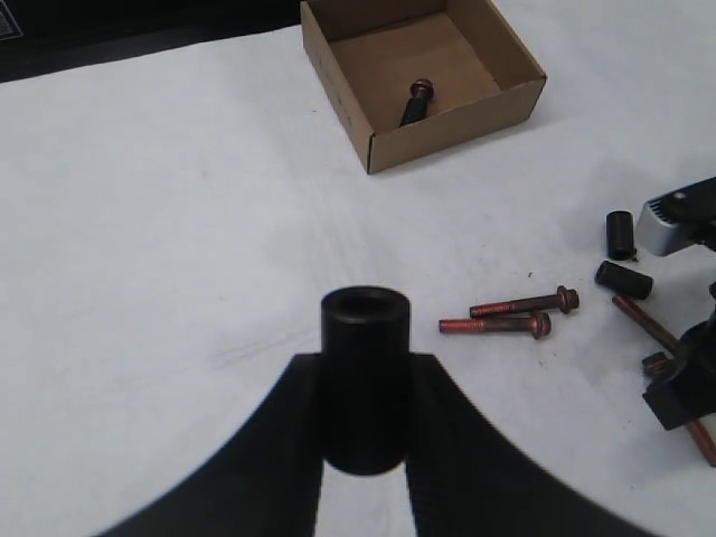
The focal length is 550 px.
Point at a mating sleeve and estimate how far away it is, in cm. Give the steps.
Position in the image: (365, 389)
Edge pixels: (365, 286), (365, 476)
Apparent size = 476 − 286 = 190 px
Real size ≈ 3.7 cm
Distance from the camera = focal length × real size / apparent size = 550 × 3.7 / 190 = 10.7 cm
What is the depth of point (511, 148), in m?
0.443
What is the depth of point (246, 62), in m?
0.477
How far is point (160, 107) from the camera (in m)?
0.452
